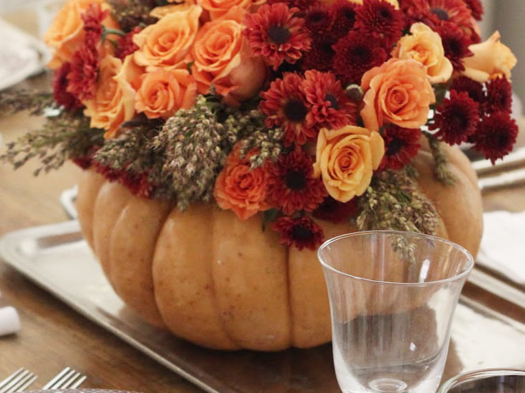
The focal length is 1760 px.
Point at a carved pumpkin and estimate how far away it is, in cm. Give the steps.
Position in the image: (234, 261)
Endpoints: (104, 271), (479, 238)
Size in the image = sqrt((479 - 104)^2 + (271 - 238)^2) = 376 px
True size ≈ 26.0 cm
Depth = focal length * true size / size in the image = 1760 * 26.0 / 376 = 121.7 cm
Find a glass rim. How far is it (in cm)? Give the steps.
Position in the image: (398, 233)
Endpoints: (316, 249), (474, 262)
Size in the image = sqrt((474 - 316)^2 + (262 - 249)^2) = 159 px
True size ≈ 9.6 cm
Depth = focal length * true size / size in the image = 1760 * 9.6 / 159 = 106.3 cm
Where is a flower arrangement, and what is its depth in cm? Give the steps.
Position in the image: (275, 72)
Endpoints: (15, 101), (514, 63)
Size in the image = sqrt((514 - 15)^2 + (101 - 63)^2) = 500 px
True size ≈ 34.0 cm
Depth = focal length * true size / size in the image = 1760 * 34.0 / 500 = 119.7 cm
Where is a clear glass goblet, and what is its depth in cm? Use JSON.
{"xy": [388, 356], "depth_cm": 105.8}
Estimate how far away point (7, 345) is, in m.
1.274
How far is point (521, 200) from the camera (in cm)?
154.5
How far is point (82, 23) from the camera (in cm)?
128.7
